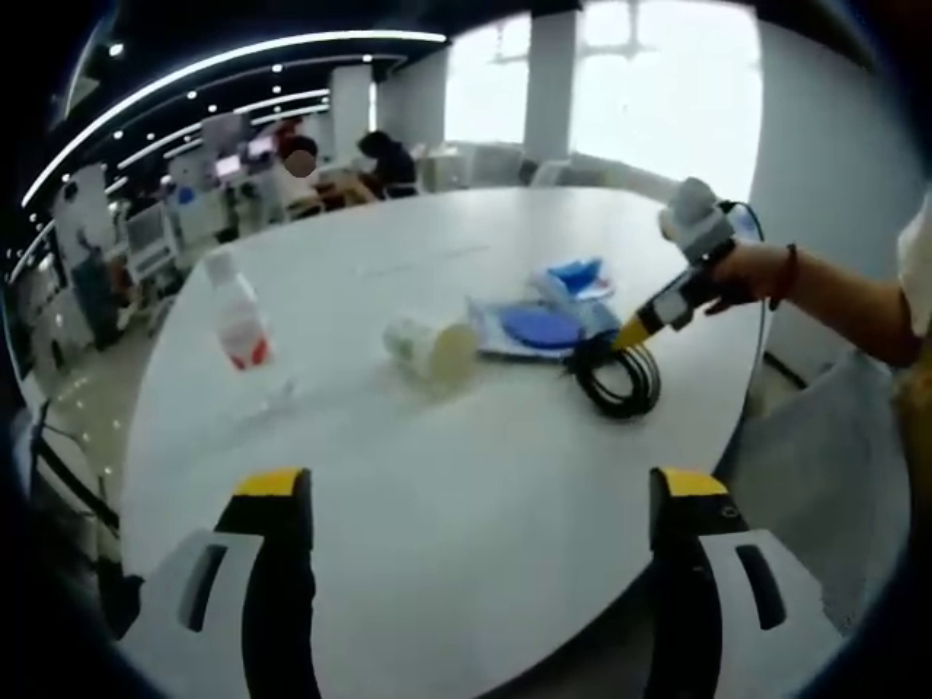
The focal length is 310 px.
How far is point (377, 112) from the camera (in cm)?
463.6
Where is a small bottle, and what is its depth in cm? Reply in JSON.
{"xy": [241, 326], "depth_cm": 21.2}
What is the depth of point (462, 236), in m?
0.69
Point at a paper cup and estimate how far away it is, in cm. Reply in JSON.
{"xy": [431, 350], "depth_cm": 29.0}
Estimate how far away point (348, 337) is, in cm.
38.0
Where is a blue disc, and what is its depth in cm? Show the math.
Location: (542, 328)
Edge pixels: (501, 320), (580, 336)
Size in pixels = √((580 − 501)² + (336 − 320)²) = 81 px
Real size ≈ 10.3 cm
Depth = focal length × real size ÷ size in pixels = 310 × 10.3 ÷ 81 = 39.4 cm
